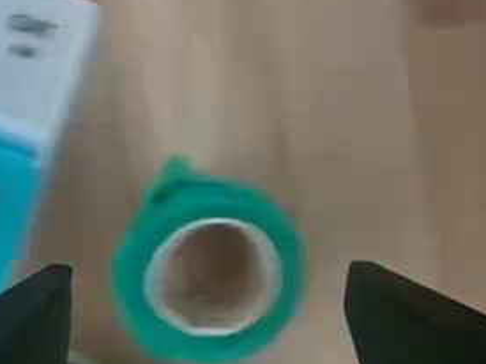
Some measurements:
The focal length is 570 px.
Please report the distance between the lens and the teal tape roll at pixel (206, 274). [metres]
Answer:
0.195 metres
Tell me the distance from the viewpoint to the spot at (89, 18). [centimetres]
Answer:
15.5 centimetres
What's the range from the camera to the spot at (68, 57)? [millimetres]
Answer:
153 millimetres
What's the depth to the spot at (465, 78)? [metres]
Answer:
0.206 metres
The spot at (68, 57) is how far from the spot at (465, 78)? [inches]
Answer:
5.2 inches
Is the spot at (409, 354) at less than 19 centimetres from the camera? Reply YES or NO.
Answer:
YES
